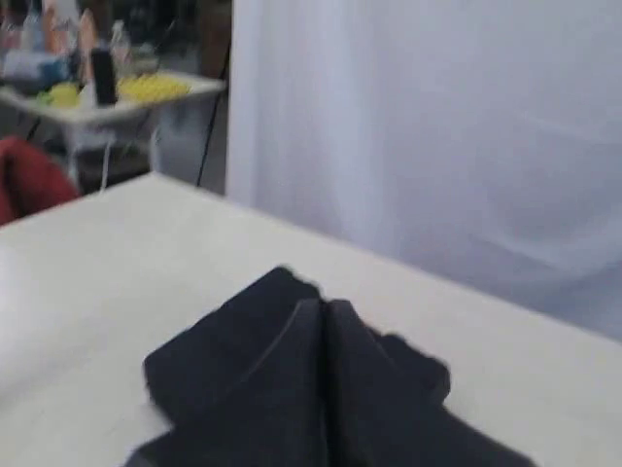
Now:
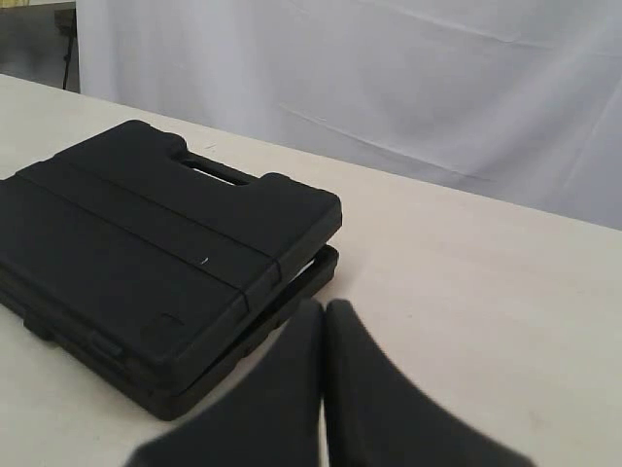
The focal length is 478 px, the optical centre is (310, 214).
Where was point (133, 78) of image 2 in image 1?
[268, 181]
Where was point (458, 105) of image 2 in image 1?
[574, 215]
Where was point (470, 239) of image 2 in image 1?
[581, 388]
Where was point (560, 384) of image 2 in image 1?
out of view
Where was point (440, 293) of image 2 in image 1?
[547, 452]
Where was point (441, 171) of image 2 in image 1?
[558, 275]
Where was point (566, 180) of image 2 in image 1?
out of view
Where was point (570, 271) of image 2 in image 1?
out of view
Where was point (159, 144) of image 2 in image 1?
[301, 293]
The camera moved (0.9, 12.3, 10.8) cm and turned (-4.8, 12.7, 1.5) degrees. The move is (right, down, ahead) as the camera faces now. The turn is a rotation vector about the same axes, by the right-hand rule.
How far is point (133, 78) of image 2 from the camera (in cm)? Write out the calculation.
Match in image 1: (268, 181)
Lens distortion: small
With the camera's turn undone = (268, 181) rotated by (4.8, -12.7, -1.5) degrees = (155, 140)
Disparity in y = 140 - 78 = 62 px
Pixels from centre = 140 - 214 = -74 px
Depth = (focal length * move down - pixels from centre * move ahead) / disparity = (478 * 12.3 - (-74) * 10.8) / 62 = (5879.4 - (-799.2)) / 62 = 6678.6 / 62 = 107.7 cm
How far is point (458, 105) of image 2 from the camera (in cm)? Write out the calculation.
Match in image 1: (574, 215)
Lens distortion: small
With the camera's turn undone = (574, 215) rotated by (4.8, -12.7, -1.5) degrees = (449, 171)
Disparity in y = 171 - 105 = 66 px
Pixels from centre = 171 - 214 = -43 px
Depth = (focal length * move down - pixels from centre * move ahead) / disparity = (478 * 12.3 - (-43) * 10.8) / 66 = (5879.4 - (-464.4)) / 66 = 6343.8 / 66 = 96.1 cm
